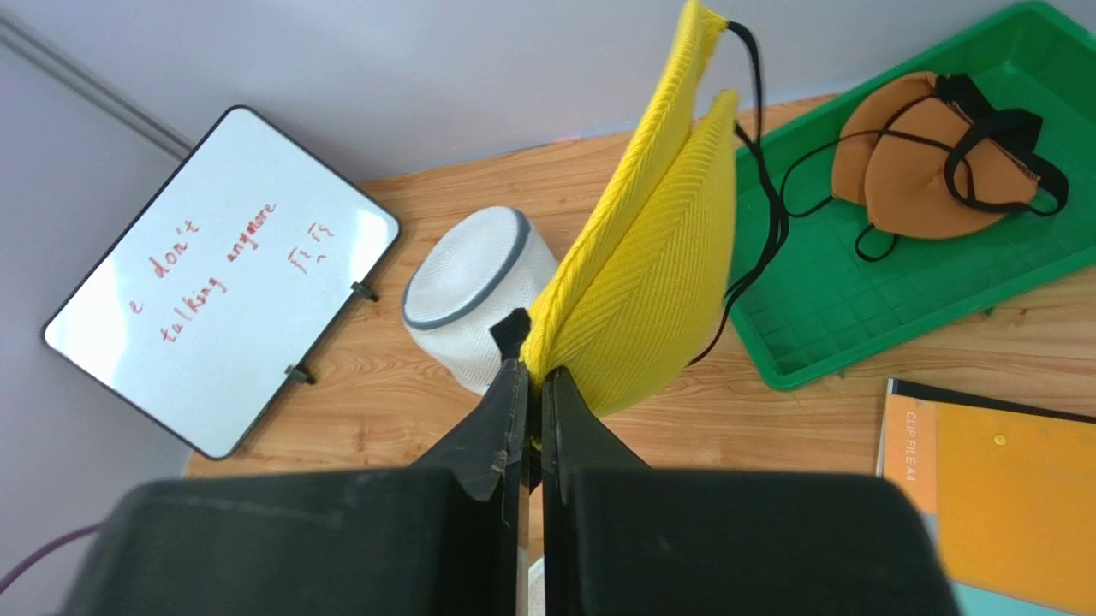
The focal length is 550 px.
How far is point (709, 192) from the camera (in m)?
0.150
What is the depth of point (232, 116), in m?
0.762
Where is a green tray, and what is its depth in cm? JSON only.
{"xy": [901, 334], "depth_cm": 43.6}
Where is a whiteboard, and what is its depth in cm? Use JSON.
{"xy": [218, 309], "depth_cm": 75.0}
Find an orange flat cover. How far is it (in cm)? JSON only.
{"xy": [1015, 494], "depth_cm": 39.2}
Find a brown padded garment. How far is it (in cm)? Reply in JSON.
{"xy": [933, 155], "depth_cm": 49.0}
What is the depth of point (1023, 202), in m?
0.462
